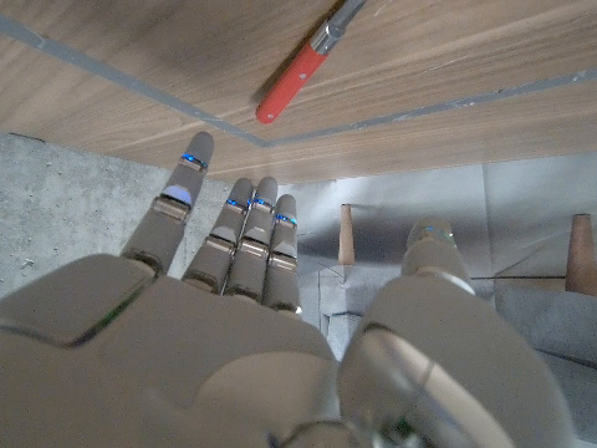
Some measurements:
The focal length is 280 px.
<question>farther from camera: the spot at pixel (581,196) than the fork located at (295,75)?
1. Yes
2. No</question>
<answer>1</answer>
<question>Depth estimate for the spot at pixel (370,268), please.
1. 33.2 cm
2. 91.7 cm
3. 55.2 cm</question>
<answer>3</answer>
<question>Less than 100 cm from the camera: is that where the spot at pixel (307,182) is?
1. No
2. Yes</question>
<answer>2</answer>
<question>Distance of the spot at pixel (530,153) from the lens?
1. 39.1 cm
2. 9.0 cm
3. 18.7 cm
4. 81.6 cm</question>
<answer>1</answer>
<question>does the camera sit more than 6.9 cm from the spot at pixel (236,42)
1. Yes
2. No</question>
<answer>1</answer>
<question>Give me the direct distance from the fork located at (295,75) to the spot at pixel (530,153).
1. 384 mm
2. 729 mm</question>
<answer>1</answer>
